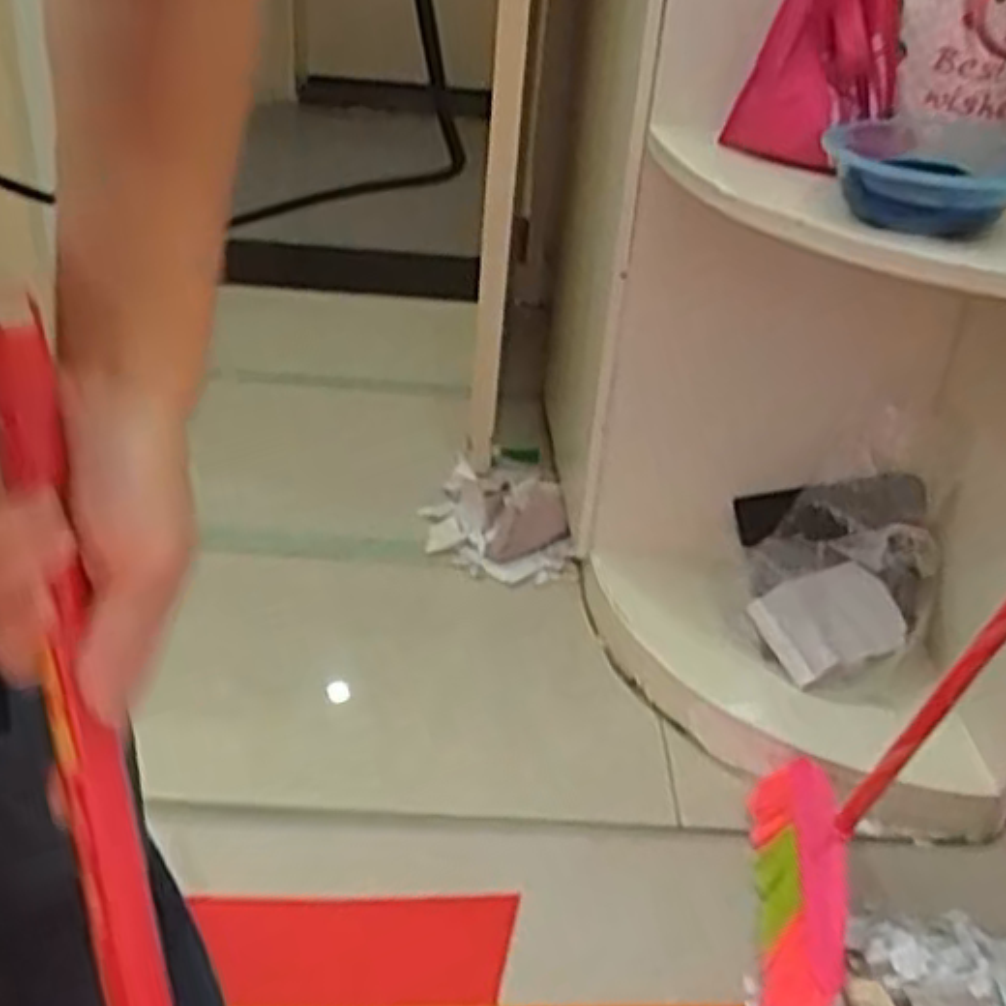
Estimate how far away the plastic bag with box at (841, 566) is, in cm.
142.9
